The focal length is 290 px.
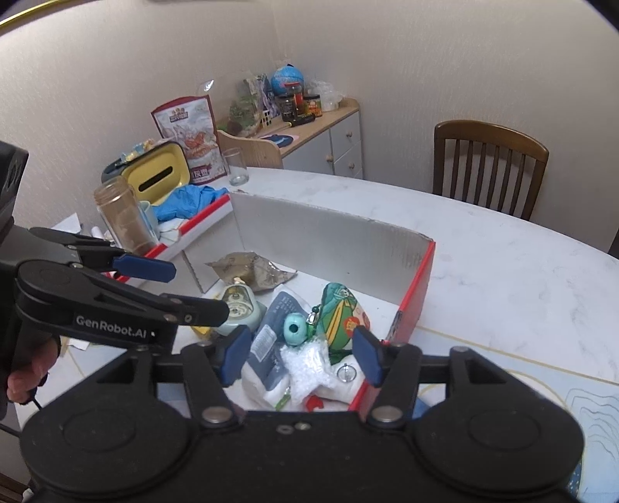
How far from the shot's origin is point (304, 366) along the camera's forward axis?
0.243 m

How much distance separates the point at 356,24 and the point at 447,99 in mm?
456

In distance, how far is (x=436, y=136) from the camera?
0.878m

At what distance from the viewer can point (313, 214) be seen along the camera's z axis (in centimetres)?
32.8

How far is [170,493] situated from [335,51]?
128.1 centimetres

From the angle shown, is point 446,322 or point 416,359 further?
point 446,322

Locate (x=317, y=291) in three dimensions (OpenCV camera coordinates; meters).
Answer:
(0.018, 0.034, 0.371)

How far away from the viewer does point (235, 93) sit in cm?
83.4

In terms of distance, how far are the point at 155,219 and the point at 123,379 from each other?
518mm

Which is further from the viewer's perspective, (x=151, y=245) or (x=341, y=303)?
(x=151, y=245)

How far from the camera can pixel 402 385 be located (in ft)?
0.226

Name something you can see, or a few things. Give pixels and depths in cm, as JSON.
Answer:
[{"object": "teal bead", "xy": [294, 329], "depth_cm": 25.7}]

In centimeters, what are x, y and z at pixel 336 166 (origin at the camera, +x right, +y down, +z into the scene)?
(11.6, -35.5, 99.5)

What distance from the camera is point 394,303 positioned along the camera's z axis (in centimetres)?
33.3

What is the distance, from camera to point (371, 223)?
28.6 cm

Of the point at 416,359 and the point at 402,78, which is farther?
the point at 402,78

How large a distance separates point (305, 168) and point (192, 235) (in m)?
0.550

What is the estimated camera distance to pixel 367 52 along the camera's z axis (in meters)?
0.875
